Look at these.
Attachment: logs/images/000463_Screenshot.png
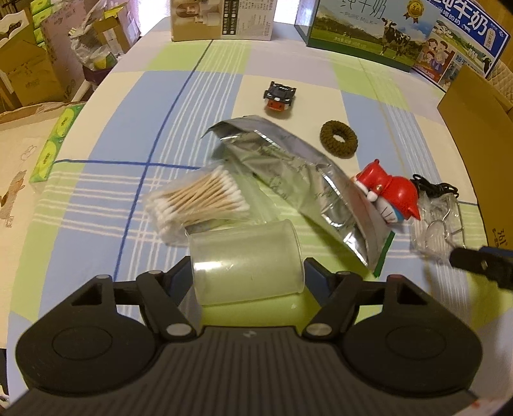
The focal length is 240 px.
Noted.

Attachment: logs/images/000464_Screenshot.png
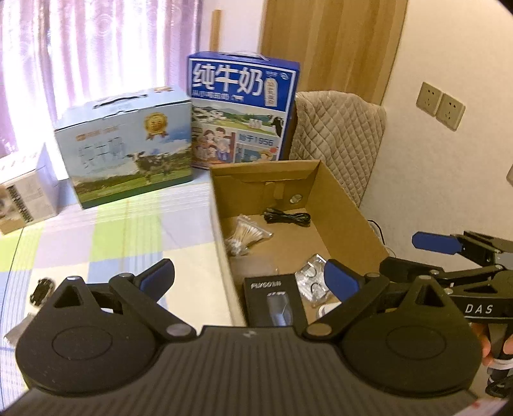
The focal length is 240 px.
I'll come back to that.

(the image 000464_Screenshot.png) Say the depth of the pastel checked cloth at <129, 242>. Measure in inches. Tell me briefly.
I'd say 16.0 inches.

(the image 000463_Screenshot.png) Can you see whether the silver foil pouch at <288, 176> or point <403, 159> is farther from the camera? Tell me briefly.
Point <403, 159> is the farther one.

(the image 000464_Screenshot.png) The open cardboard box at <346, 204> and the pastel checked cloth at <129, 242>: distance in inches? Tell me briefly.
15.5 inches

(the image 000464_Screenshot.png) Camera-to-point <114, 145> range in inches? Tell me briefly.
Roughly 15.4 inches from the viewpoint.

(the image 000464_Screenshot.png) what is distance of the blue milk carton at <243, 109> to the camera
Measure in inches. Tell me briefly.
Close to 18.2 inches.

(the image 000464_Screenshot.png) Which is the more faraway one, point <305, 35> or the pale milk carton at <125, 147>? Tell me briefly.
Point <305, 35> lies farther out.

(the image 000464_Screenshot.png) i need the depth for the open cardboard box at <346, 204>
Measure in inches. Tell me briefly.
About 14.7 inches.

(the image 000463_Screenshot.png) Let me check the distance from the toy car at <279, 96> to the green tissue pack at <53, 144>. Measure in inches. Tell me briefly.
~21.7 inches

